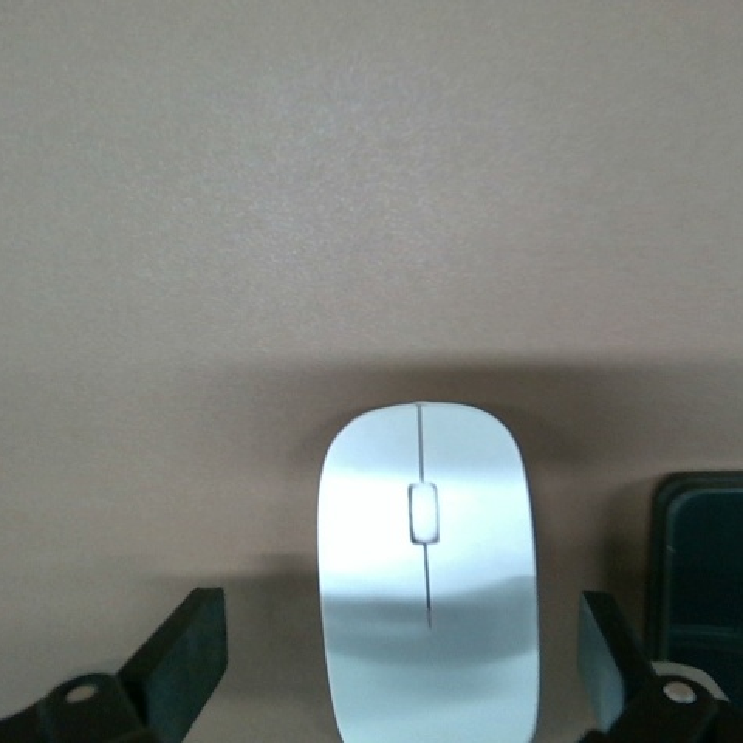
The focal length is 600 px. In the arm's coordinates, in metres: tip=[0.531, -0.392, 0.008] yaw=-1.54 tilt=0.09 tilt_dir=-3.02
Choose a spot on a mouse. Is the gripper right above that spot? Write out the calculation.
Mouse: pixel (427, 573)
Spot straight below the gripper: (403, 605)
Gap right in the image ≈ 0.006 m
Gap up in the image ≈ 0.014 m
Image right, in the arm's axes = (cos(yaw), sin(yaw)) = (cos(-1.54), sin(-1.54)) = (0.031, -1.000)
Image up, in the arm's axes = (-sin(yaw), cos(yaw)) = (1.000, 0.031)
Move = gap right · image right + gap up · image up = 0.006 · (0.031, -1.000) + 0.014 · (1.000, 0.031) = (0.014, -0.006) m
Target = tip + move = (0.531, -0.392) + (0.014, -0.006) = (0.545, -0.398) m
Length of the move = √(0.014² + (-0.006)²) = 0.015 m
Lined up (within 0.02 m)? 0.015 < 0.02, so yes
